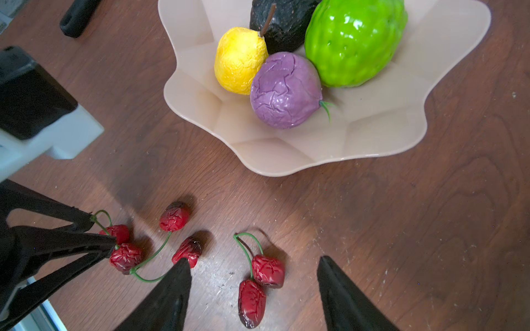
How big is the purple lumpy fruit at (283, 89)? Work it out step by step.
True size: about 5.5 cm
Edge pixels: (257, 72), (315, 110)
Size in the image = sqrt((315 - 257)^2 + (110 - 72)^2) = 69 px
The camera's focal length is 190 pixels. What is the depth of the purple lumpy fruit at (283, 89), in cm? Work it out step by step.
Distance from the camera = focal length * true size / size in the image = 190 * 5.5 / 69 = 15.1 cm
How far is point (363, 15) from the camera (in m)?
0.127
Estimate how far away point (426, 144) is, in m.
0.182
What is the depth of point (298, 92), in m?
0.139
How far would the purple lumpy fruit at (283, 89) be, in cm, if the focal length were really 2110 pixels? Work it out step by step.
Distance from the camera = focal length * true size / size in the image = 2110 * 5.5 / 69 = 168.2 cm
